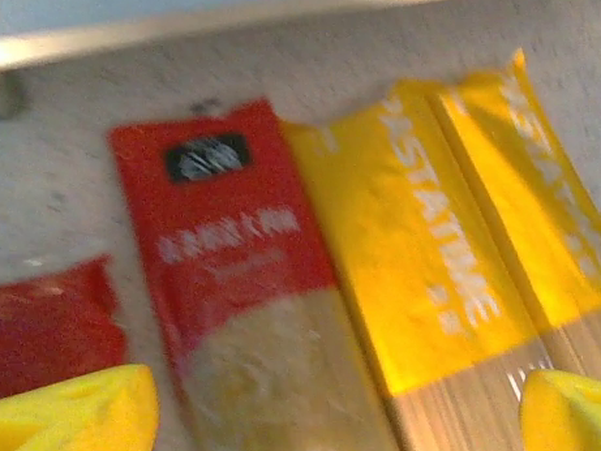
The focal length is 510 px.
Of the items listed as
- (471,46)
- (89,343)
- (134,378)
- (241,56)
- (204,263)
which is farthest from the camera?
(471,46)

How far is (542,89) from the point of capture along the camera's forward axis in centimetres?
32.8

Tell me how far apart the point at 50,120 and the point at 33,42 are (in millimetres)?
62

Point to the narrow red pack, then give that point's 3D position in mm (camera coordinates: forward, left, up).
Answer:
(239, 327), at (215, 25, -43)

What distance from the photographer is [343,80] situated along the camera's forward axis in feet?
0.996

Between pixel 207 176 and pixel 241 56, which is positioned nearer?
pixel 207 176

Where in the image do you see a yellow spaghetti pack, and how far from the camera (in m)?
[415,276], 0.236 m

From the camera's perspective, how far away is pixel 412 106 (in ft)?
0.882

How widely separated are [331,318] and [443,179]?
0.092 metres

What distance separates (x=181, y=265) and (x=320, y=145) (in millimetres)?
93

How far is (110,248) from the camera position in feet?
0.809

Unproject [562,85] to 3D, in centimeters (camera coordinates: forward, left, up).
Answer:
(33.2, -17.9, 9.5)

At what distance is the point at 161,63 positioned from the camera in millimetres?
288

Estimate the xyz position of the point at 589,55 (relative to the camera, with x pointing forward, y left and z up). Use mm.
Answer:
(346, -208, 122)

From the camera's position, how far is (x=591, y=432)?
0.067 metres

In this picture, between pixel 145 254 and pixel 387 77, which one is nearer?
pixel 145 254

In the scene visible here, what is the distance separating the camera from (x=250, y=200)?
0.235m

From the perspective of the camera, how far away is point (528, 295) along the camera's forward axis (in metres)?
0.242

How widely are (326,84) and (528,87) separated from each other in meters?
0.119
